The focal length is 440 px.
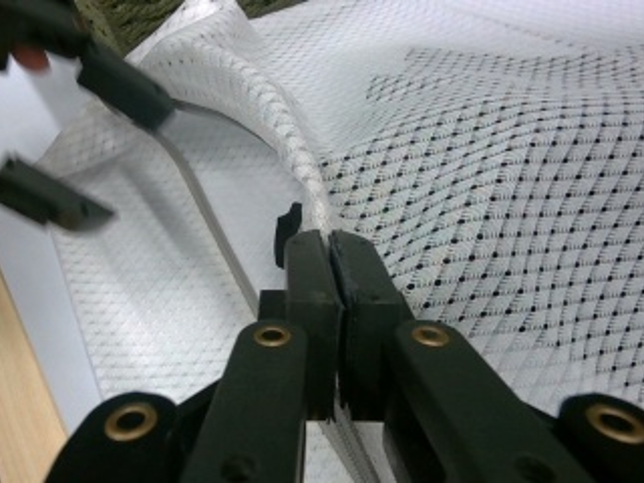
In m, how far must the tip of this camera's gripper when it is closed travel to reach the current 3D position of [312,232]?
0.01

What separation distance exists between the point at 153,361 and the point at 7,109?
0.727ft

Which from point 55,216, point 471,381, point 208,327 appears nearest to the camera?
point 471,381

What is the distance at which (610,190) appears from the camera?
173mm

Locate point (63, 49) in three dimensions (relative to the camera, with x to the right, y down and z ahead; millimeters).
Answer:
(-107, -80, 172)

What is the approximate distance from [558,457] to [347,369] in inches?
1.44

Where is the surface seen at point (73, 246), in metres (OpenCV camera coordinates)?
(-0.142, 0.003, 0.239)

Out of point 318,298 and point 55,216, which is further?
point 55,216

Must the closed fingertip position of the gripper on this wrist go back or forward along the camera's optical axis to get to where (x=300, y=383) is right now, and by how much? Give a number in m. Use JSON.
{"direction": "back", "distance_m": 0.052}

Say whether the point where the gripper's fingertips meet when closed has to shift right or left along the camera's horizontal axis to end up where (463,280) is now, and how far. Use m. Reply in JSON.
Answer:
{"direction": "right", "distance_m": 0.052}

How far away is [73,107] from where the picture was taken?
28.8 cm

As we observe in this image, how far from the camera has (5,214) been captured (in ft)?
0.82

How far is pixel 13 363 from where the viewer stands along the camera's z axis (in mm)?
226

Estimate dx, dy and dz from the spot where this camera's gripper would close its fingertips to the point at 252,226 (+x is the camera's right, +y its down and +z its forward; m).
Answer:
(-0.037, -0.015, 0.121)

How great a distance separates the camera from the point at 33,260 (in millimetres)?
236

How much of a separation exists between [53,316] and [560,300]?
9.40 inches

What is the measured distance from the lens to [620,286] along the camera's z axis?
0.578 ft

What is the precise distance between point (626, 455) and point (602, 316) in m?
0.14

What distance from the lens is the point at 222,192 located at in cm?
24.4

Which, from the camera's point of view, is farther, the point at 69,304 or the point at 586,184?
the point at 69,304

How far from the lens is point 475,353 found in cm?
6.9

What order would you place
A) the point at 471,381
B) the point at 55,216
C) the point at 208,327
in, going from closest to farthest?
the point at 471,381, the point at 55,216, the point at 208,327

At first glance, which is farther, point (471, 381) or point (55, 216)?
point (55, 216)

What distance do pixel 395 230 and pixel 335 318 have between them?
0.10 m

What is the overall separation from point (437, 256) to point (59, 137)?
0.23 meters

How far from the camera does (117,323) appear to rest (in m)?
0.22

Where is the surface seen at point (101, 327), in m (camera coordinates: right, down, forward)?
(-0.114, 0.044, 0.218)
